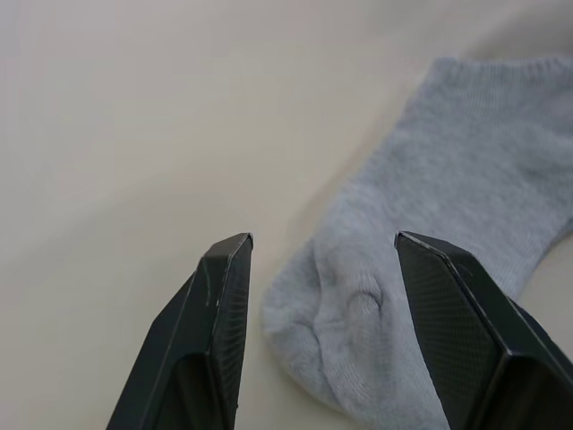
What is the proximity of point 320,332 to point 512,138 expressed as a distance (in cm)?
12.8

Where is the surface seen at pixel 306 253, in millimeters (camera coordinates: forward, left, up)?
(129, -7, -14)

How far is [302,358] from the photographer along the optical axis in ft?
0.395

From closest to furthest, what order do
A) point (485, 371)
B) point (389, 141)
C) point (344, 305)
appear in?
point (485, 371), point (344, 305), point (389, 141)

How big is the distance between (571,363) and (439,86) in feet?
0.505

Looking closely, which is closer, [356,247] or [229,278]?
[229,278]

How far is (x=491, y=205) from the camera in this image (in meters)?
0.149

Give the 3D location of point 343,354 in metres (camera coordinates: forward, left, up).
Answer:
(0.105, -0.017, -0.042)

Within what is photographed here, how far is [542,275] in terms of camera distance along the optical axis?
0.451ft

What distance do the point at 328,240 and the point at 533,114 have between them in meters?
0.124

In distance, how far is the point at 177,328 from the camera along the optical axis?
0.062m

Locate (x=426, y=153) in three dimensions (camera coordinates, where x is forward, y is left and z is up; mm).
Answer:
(164, -65, 28)

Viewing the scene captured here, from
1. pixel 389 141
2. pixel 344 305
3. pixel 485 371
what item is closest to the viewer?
pixel 485 371

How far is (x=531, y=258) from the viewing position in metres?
0.139

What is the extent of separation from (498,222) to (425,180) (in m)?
0.034

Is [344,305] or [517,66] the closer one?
[344,305]

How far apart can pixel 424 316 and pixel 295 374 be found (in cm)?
5.9

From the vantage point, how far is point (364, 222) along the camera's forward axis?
125 mm

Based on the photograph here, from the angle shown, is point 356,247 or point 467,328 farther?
point 356,247

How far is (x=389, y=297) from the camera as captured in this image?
0.105 m

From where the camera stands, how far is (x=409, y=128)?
0.551ft

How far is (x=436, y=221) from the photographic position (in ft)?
0.453
